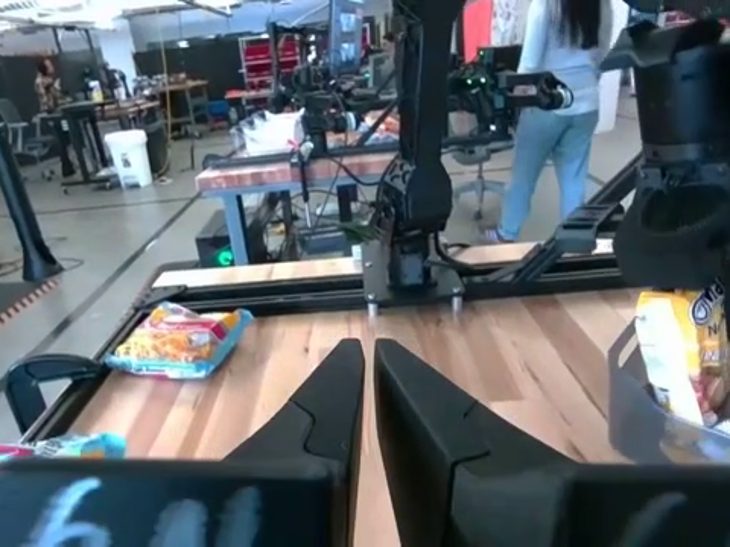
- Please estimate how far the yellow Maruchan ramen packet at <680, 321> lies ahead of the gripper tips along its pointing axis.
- ~0.200 m
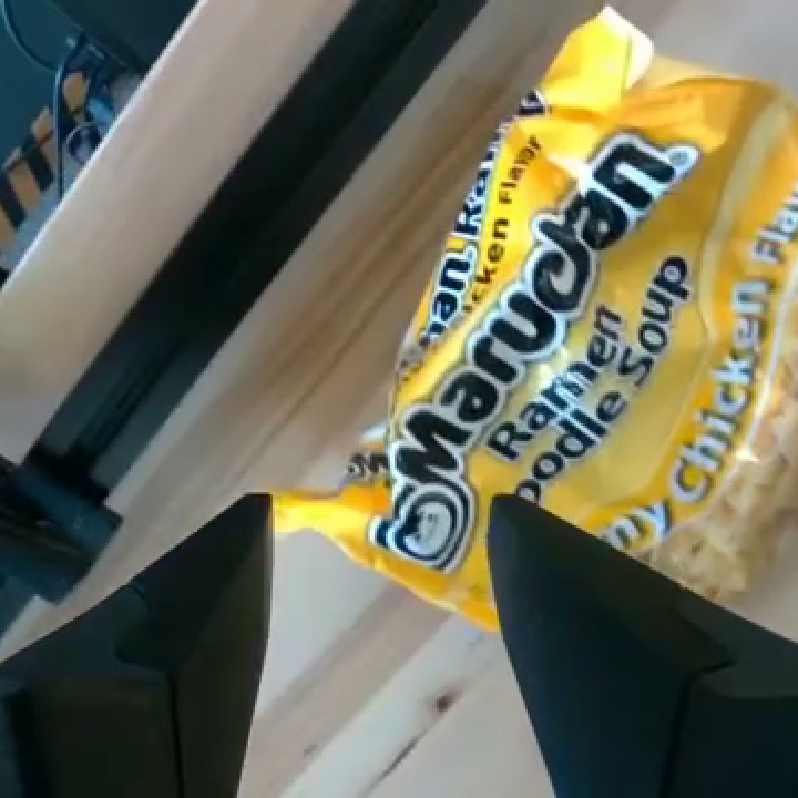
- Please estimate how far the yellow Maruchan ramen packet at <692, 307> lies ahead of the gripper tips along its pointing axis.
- ~0.031 m
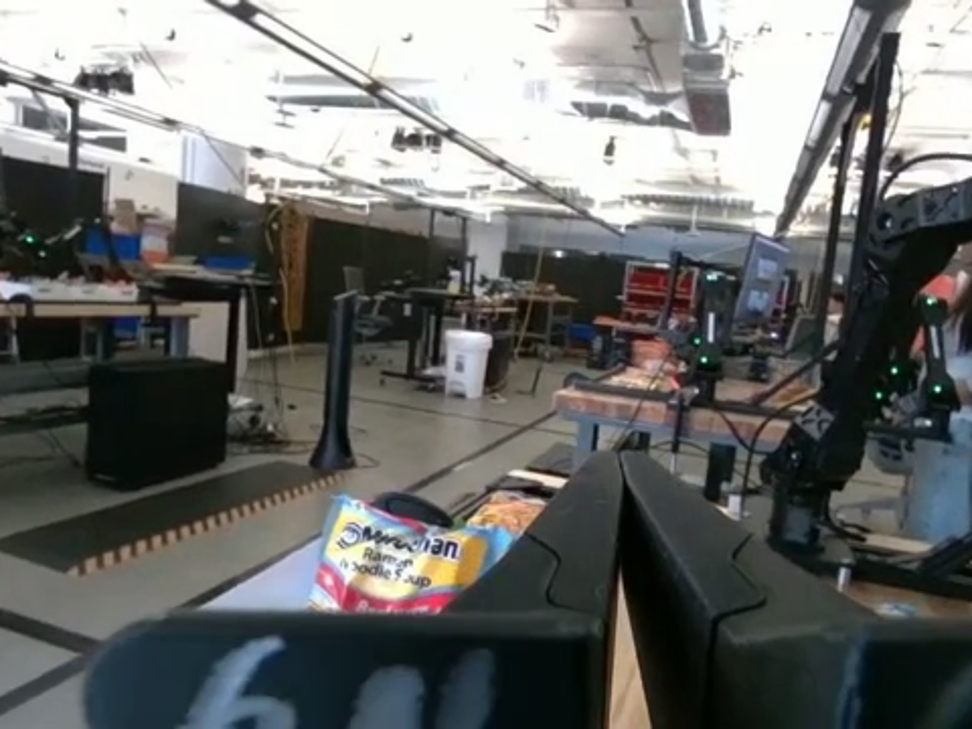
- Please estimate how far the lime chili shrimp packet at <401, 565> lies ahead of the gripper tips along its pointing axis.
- ~0.277 m
